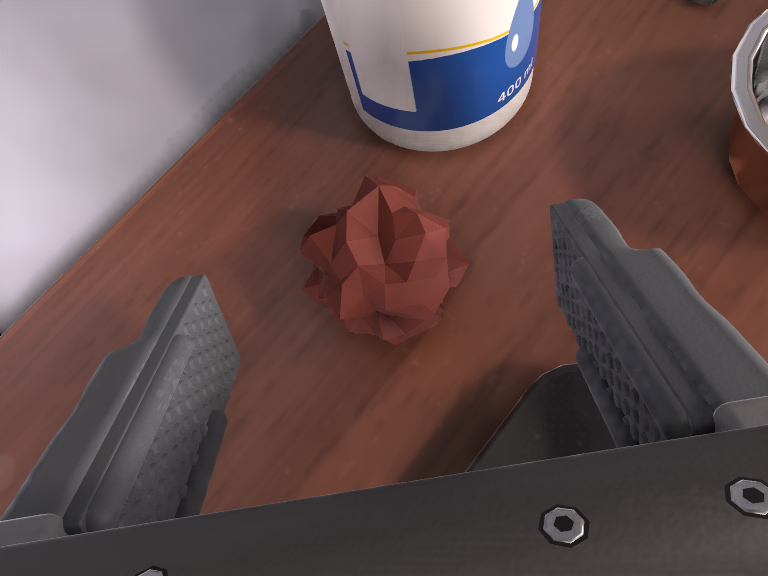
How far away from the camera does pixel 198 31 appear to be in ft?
0.778

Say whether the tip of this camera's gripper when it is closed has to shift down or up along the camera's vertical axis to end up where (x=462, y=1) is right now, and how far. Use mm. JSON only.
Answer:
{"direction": "up", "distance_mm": 77}

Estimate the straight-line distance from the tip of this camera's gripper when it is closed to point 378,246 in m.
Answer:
0.020

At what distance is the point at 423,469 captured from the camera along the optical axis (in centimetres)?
18.4

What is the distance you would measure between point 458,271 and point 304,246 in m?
0.047

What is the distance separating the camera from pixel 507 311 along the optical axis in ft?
0.654

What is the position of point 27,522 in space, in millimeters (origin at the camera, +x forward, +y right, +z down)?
(85, -51, 34)

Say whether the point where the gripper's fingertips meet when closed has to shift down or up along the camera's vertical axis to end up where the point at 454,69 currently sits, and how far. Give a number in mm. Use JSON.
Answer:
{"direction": "up", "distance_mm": 67}

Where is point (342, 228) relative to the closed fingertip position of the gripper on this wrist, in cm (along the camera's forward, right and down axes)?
(1.2, -1.2, -1.6)

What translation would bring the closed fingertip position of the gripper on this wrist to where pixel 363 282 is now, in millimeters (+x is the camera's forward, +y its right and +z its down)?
(12, -6, -1)

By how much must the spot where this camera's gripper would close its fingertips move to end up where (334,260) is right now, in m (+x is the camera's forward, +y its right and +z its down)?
(0.013, -0.014, -0.007)

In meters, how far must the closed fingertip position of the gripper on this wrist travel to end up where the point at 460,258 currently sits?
0.038

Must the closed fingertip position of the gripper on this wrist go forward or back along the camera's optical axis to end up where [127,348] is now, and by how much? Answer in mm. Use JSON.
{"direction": "back", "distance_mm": 29}

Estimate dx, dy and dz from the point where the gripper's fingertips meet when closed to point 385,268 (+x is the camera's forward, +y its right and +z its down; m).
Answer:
(0.015, 0.000, -0.005)

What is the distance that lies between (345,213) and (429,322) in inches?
1.65

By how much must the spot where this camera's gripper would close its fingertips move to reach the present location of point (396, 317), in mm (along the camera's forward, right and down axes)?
(27, 4, 9)

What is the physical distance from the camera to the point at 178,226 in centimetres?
23.5

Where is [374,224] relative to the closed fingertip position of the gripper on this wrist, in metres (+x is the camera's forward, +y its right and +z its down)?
(0.017, -0.003, -0.018)

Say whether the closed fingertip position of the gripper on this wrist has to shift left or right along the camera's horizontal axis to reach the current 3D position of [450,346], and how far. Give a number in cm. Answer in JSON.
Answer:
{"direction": "right", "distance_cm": 2.2}

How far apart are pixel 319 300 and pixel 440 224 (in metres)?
0.049
